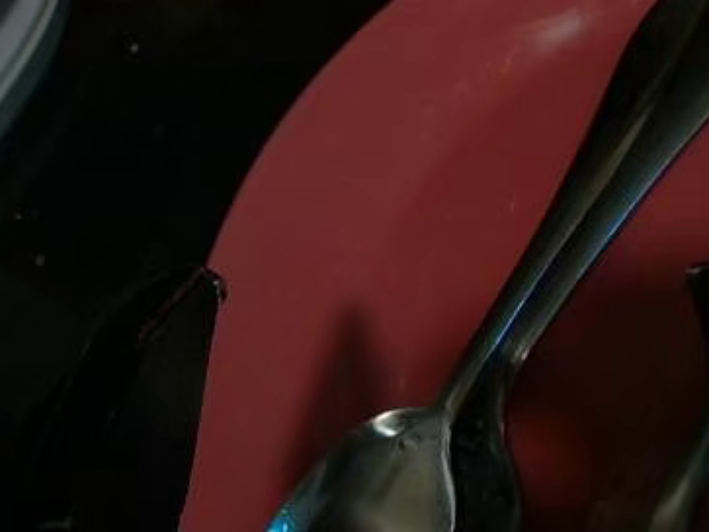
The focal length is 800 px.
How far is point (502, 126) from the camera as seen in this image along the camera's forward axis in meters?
0.179

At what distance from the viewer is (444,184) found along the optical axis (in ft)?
0.586

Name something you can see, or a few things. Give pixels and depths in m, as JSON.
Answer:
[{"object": "fork", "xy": [368, 501], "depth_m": 0.138}]

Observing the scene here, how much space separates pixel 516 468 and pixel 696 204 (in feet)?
0.193

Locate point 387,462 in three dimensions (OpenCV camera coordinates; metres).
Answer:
(0.006, 0.034, 0.141)

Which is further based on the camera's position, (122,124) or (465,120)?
(122,124)

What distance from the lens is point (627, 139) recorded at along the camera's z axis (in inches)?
6.03

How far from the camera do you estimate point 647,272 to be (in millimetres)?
145

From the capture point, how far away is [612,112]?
0.524 ft

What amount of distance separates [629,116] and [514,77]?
0.116 feet

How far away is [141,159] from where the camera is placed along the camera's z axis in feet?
0.851

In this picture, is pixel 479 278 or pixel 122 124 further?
pixel 122 124

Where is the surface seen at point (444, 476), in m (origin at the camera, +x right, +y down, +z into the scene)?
(0.015, 0.035, 0.137)

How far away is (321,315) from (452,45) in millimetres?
73

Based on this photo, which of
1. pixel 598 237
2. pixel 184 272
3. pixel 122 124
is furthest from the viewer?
pixel 122 124

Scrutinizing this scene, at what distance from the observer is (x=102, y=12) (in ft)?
1.086

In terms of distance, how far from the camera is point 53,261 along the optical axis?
0.842 feet

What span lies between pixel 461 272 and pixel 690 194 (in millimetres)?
48
